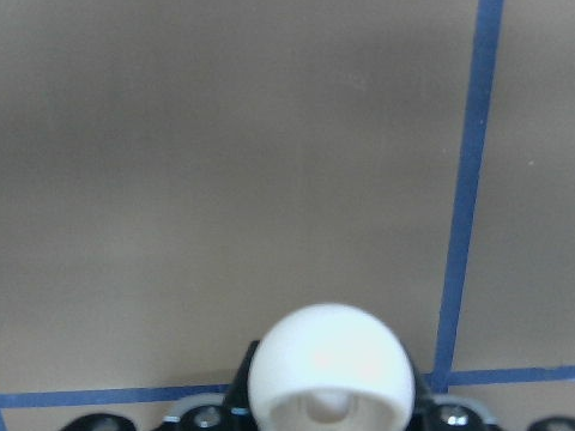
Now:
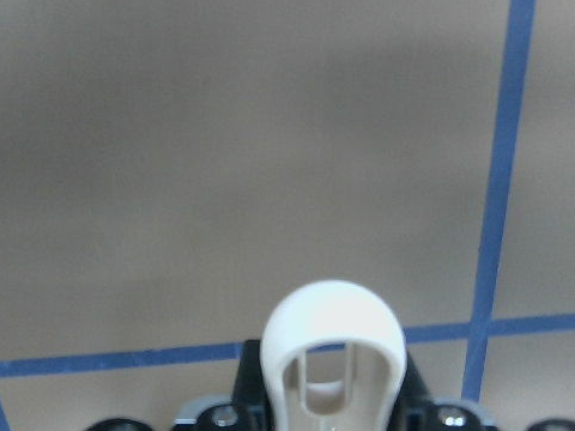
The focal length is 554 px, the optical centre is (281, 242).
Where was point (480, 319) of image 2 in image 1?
[442, 370]
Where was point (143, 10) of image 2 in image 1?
[145, 101]
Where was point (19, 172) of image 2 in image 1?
[31, 234]
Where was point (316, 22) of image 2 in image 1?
[298, 115]
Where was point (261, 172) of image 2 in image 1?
[247, 240]
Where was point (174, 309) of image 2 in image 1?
[165, 354]
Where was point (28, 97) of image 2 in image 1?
[41, 171]
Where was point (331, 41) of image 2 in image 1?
[311, 131]
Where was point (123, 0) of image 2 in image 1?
[128, 93]
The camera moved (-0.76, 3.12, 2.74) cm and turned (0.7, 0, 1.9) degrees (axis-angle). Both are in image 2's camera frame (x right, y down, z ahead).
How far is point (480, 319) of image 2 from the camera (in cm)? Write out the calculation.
Same point in image 1: (442, 370)
Lens distortion: small
Corrected for the turn = (442, 370) rotated by (-0.7, 0, -1.9) degrees = (447, 372)
Parallax in y = 372 - 319 = 53 px
Pixels from centre = 372 - 242 = 130 px
Depth = (focal length * move down - pixels from centre * move ahead) / parallax = (554 * 3.12 - 130 * 2.74) / 53 = (1728.48 - 356.2) / 53 = 1372.28 / 53 = 25.9 cm
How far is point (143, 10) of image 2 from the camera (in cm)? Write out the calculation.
Same point in image 1: (145, 101)
Lens distortion: small
Corrected for the turn = (145, 101) rotated by (-0.7, 0, -1.9) degrees = (141, 113)
Parallax in y = 113 - 10 = 103 px
Pixels from centre = 113 - 242 = -129 px
Depth = (focal length * move down - pixels from centre * move ahead) / parallax = (554 * 3.12 - (-129) * 2.74) / 103 = (1728.48 - (-353.46)) / 103 = 2081.94 / 103 = 20.2 cm
